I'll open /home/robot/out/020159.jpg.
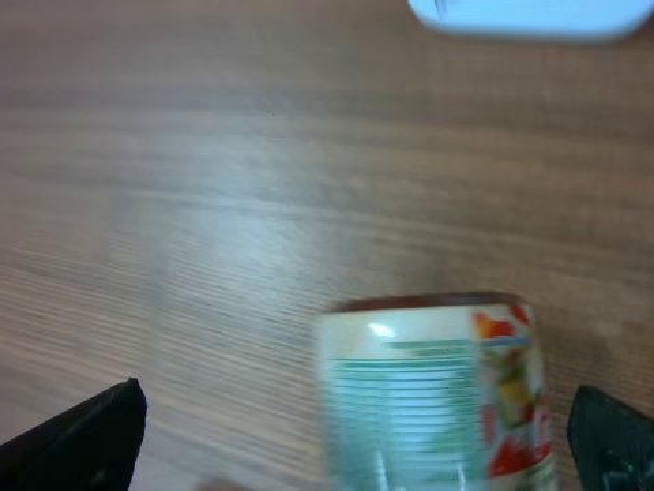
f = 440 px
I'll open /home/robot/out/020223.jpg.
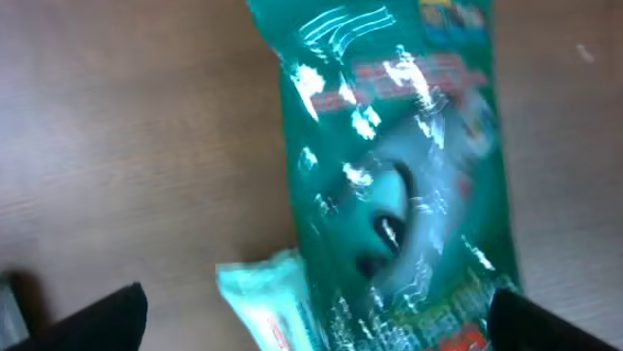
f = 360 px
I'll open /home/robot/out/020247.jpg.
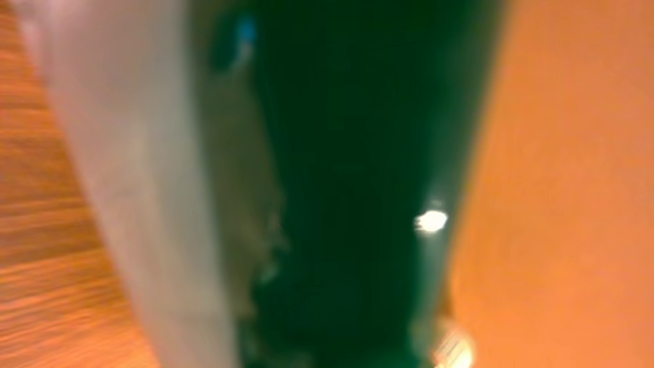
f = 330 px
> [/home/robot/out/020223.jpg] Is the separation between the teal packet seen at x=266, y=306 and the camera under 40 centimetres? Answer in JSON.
{"value": true}
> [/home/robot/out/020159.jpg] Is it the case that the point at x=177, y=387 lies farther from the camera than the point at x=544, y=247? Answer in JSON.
{"value": true}
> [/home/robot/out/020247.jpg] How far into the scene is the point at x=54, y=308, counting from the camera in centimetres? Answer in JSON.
{"value_cm": 16.2}
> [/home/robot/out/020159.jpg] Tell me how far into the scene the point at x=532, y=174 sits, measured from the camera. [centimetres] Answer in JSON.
{"value_cm": 16.3}
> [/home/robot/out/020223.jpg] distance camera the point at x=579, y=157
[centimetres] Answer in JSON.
{"value_cm": 22.7}
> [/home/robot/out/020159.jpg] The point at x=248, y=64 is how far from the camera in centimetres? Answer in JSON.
{"value_cm": 21.6}
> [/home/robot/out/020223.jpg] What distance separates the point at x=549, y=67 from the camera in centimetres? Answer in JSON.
{"value_cm": 21.8}
